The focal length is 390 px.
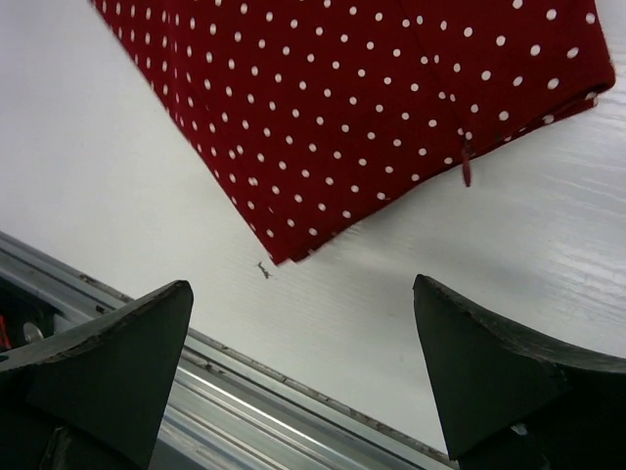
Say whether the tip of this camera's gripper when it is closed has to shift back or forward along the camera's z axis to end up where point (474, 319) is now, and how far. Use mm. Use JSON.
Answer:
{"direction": "back", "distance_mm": 51}

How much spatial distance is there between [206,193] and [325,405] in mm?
162

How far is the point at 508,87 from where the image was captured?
0.16 m

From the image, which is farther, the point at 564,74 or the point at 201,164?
the point at 201,164

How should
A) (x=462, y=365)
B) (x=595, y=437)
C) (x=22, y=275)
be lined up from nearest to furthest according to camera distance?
(x=595, y=437) → (x=462, y=365) → (x=22, y=275)

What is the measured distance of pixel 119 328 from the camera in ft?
0.31

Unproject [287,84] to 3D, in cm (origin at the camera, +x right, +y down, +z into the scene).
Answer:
(-1.4, -7.8, 19.7)

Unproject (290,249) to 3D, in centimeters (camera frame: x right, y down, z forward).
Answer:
(-1.5, 0.7, 22.7)

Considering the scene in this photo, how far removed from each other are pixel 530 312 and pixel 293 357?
0.478ft

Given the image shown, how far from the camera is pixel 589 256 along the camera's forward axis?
0.17 meters

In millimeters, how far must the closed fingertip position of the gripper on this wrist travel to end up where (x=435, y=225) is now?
86

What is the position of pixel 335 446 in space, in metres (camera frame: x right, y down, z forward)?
(0.014, 0.143, 0.263)

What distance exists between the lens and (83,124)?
0.29 m

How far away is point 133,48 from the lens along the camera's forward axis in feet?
0.79

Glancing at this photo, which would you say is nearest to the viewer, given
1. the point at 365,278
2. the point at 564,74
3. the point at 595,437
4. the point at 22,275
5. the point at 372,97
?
the point at 595,437

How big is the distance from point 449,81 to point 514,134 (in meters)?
0.04

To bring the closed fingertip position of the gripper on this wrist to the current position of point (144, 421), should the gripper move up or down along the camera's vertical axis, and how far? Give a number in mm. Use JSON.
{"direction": "down", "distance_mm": 33}

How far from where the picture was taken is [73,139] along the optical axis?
29.6 centimetres

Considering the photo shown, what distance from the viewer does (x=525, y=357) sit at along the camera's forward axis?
72mm

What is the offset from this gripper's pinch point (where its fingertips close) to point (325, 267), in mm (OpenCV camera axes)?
(11, -1, 81)

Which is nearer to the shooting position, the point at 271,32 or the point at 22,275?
the point at 271,32

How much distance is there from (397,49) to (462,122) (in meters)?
0.04

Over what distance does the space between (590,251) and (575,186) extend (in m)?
0.03

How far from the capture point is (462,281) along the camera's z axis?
7.81 inches

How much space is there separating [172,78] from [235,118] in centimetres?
5.5

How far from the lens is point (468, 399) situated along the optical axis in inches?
3.84

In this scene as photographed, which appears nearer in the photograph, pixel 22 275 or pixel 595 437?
pixel 595 437
